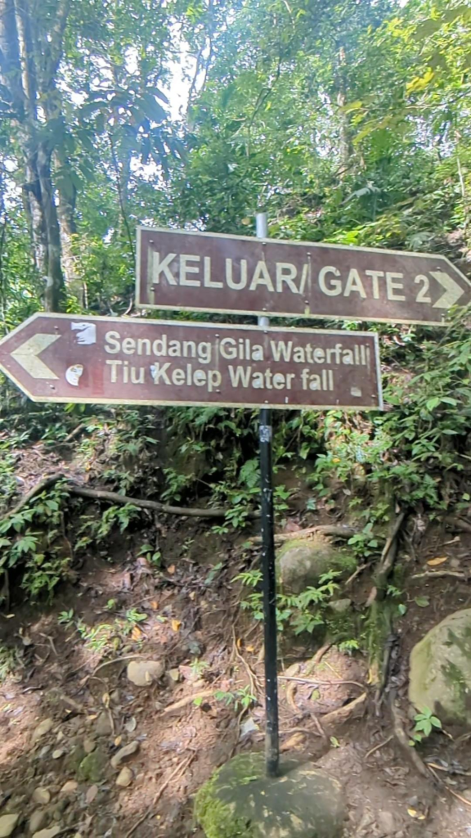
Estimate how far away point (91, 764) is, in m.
2.828
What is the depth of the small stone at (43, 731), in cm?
306.8
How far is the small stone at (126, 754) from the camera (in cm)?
286.7
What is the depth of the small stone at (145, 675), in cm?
335.9
